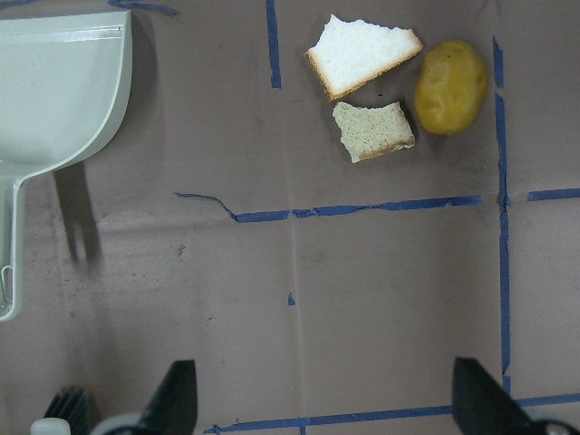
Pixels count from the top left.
Distance the end effector must still advance to draw level with the white dustpan near (65,65)?
=> That'd be 29.9 centimetres.
right shift needed to reach the white dustpan near (65,65)?
=> No.
